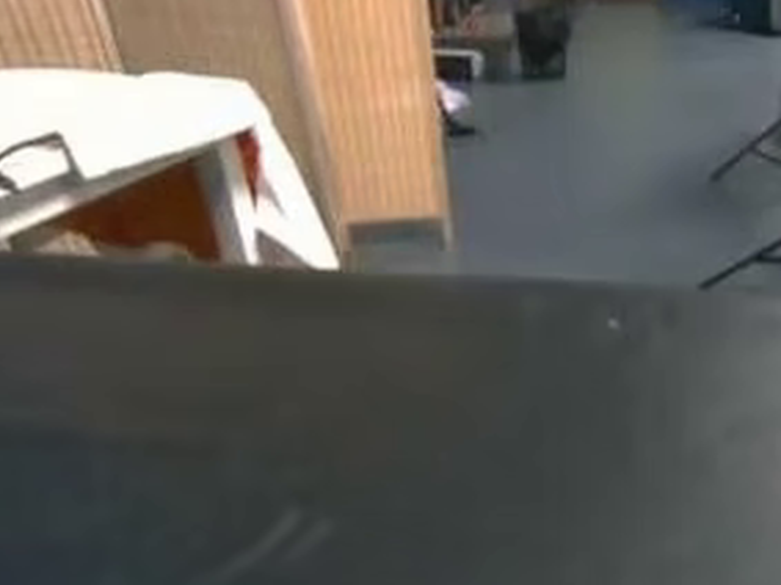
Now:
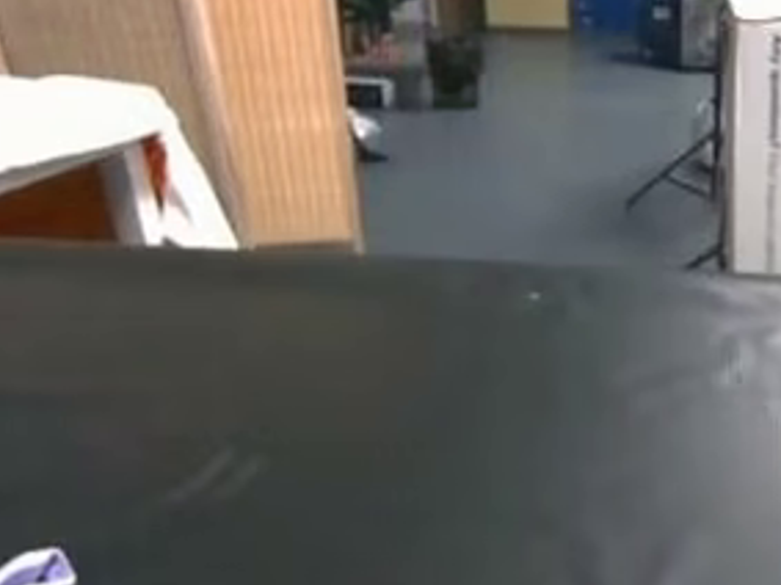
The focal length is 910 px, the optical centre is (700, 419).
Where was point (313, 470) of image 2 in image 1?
[381, 534]
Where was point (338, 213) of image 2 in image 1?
[427, 192]
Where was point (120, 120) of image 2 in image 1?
[215, 116]
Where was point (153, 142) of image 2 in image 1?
[246, 136]
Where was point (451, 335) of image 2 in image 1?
[527, 372]
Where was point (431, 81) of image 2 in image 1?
[520, 52]
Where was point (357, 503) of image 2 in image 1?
[424, 576]
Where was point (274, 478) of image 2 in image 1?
[342, 543]
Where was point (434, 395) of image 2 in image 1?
[508, 445]
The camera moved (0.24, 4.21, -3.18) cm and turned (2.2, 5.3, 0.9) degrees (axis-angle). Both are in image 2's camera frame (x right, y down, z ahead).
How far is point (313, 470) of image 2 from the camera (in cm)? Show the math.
Same point in image 1: (381, 534)
Lens distortion: small
With the camera's turn undone = (381, 534) rotated by (-2.2, -5.3, -0.9) degrees = (283, 581)
Parallax in y = 581 - 470 = 111 px
Pixels from centre = 581 - 419 = 162 px
Depth = (focal length * move down - pixels from centre * move ahead) / parallax = (910 * 4.21 - 162 * (-3.18)) / 111 = (3831.1 - (-515.16)) / 111 = 4346.26 / 111 = 39.2 cm
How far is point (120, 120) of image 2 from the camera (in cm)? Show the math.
Same point in image 1: (215, 116)
Lens distortion: too large to triangulate
Depth by eye ≈ 106.6 cm
